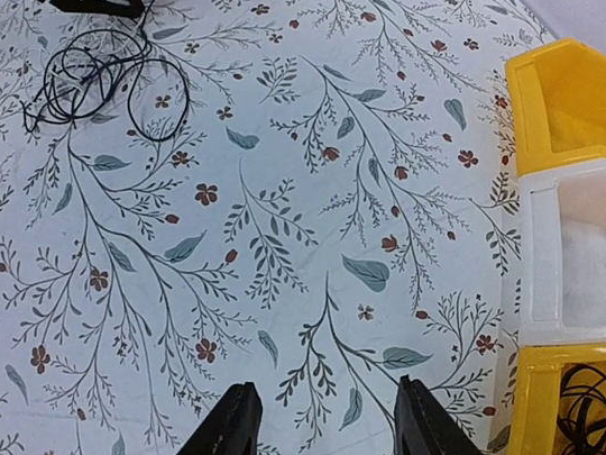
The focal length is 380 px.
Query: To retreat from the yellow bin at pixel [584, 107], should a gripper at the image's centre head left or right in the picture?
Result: left
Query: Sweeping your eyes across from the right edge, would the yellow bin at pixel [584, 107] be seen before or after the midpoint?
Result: before
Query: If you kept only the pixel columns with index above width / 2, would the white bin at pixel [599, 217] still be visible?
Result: yes
